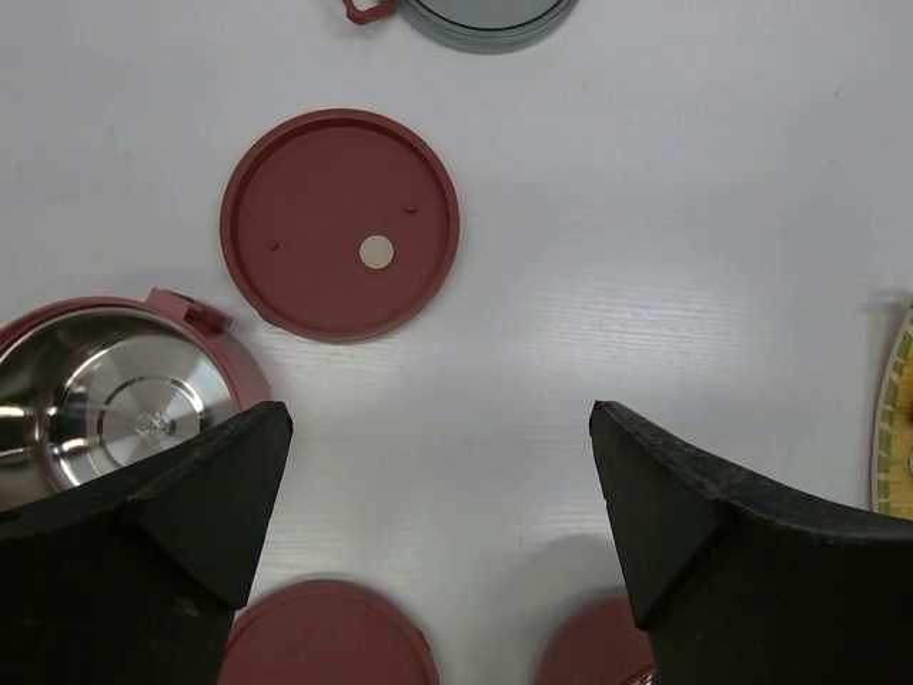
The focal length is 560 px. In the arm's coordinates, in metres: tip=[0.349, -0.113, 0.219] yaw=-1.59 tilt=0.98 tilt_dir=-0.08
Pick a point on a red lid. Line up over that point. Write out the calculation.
Red lid: pixel (340, 213)
Where the gripper would land: (420, 403)
Offset right in the image ≈ -0.051 m
Offset up in the image ≈ 0.118 m
Image right, in the arm's axes = (cos(yaw), sin(yaw)) = (cos(-1.59), sin(-1.59)) = (-0.019, -1.000)
Image up, in the arm's axes = (-sin(yaw), cos(yaw)) = (1.000, -0.019)
Move = offset right × image right + offset up × image up = -0.051 × (-0.019, -1.000) + 0.118 × (1.000, -0.019) = (0.119, 0.049) m
Goal = tip + move = (0.349, -0.113) + (0.119, 0.049) = (0.468, -0.064) m
Length of the move = √(0.119² + 0.049²) = 0.129 m
Lined up before the move (within 0.02 m)? 0.129 ≥ 0.02, so no
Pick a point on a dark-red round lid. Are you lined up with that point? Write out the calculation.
Dark-red round lid: pixel (597, 650)
Where the gripper would land: (420, 403)
Offset right in the image ≈ 0.094 m
Offset up in the image ≈ -0.133 m
Image right, in the arm's axes = (cos(yaw), sin(yaw)) = (cos(-1.59), sin(-1.59)) = (-0.019, -1.000)
Image up, in the arm's axes = (-sin(yaw), cos(yaw)) = (1.000, -0.019)
Move = offset right × image right + offset up × image up = 0.094 × (-0.019, -1.000) + (-0.133) × (1.000, -0.019) = (-0.135, -0.091) m
Goal = tip + move = (0.349, -0.113) + (-0.135, -0.091) = (0.214, -0.204) m
Length of the move = √((-0.135)² + (-0.091)²) = 0.163 m
Lined up (within 0.02 m)? 0.163 ≥ 0.02, so no
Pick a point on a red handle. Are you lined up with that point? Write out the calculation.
Red handle: pixel (363, 20)
Where the gripper would land: (420, 403)
Offset right in the image ≈ -0.038 m
Offset up in the image ≈ 0.236 m
Image right, in the arm's axes = (cos(yaw), sin(yaw)) = (cos(-1.59), sin(-1.59)) = (-0.019, -1.000)
Image up, in the arm's axes = (-sin(yaw), cos(yaw)) = (1.000, -0.019)
Move = offset right × image right + offset up × image up = -0.038 × (-0.019, -1.000) + 0.236 × (1.000, -0.019) = (0.237, 0.034) m
Goal = tip + move = (0.349, -0.113) + (0.237, 0.034) = (0.586, -0.079) m
Length of the move = √(0.237² + 0.034²) = 0.239 m
Lined up (within 0.02 m)? 0.239 ≥ 0.02, so no
